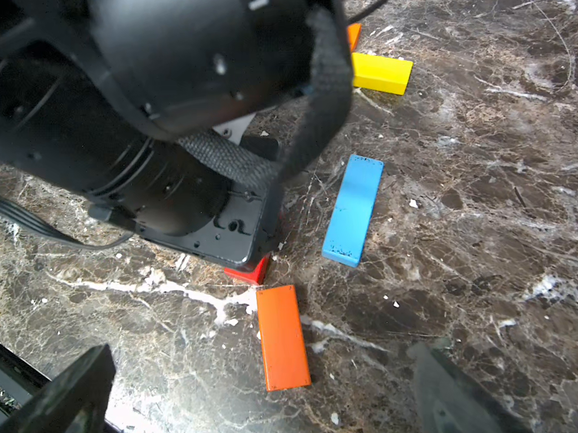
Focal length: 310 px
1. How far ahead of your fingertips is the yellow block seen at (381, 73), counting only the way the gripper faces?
Something like 25.4 cm.
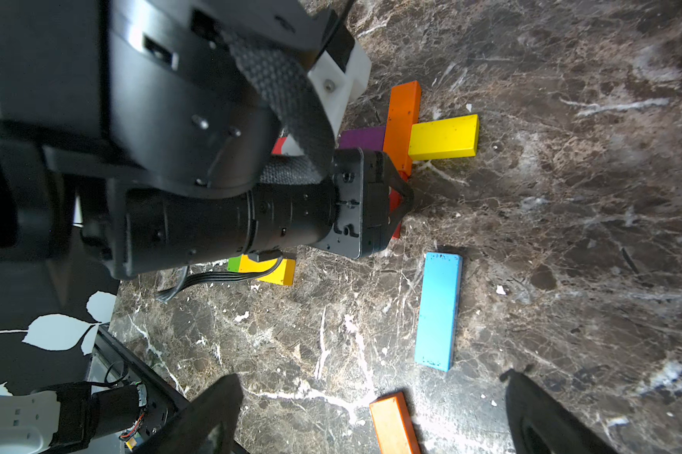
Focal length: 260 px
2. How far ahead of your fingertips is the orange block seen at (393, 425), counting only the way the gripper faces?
Something like 6.8 cm.
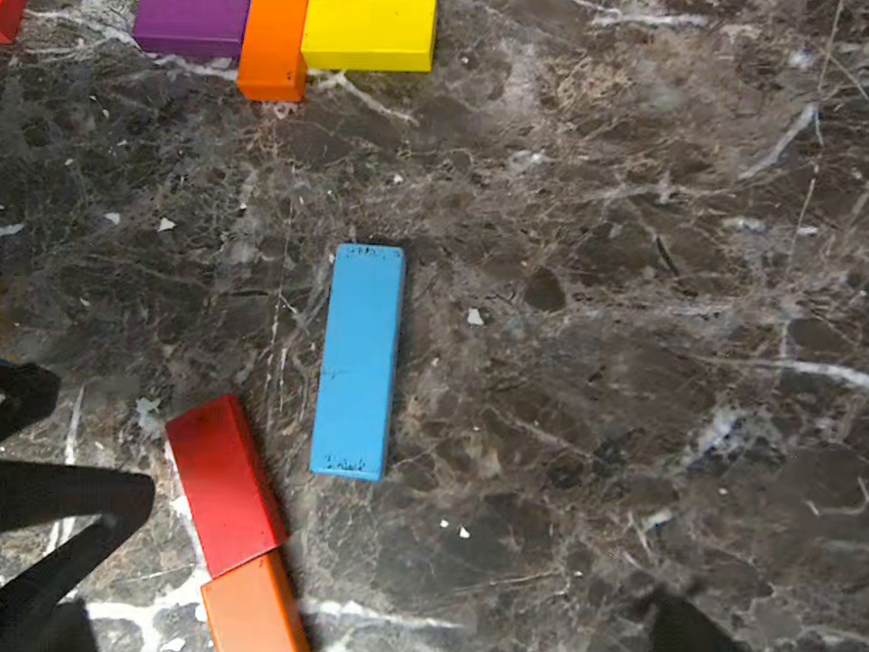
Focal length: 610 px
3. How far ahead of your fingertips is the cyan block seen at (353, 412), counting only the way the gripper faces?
Something like 12.9 cm.
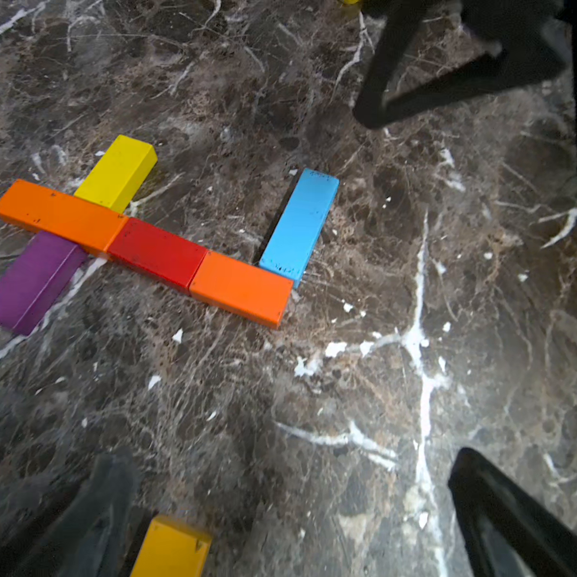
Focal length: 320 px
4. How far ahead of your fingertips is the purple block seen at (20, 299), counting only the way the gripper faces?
Something like 10.7 cm.
